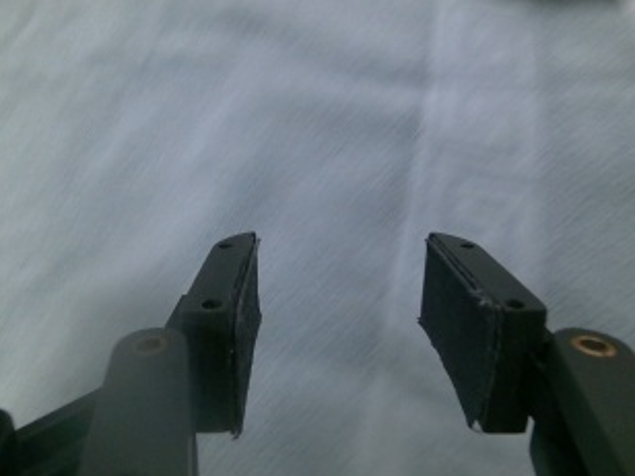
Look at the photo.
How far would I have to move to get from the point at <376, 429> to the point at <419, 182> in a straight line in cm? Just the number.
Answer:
9.3
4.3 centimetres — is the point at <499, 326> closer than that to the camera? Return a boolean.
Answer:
false
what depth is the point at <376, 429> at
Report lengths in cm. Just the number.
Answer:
13.3
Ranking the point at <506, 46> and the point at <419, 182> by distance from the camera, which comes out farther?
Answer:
point at <506, 46>
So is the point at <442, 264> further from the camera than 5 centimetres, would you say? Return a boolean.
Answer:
true
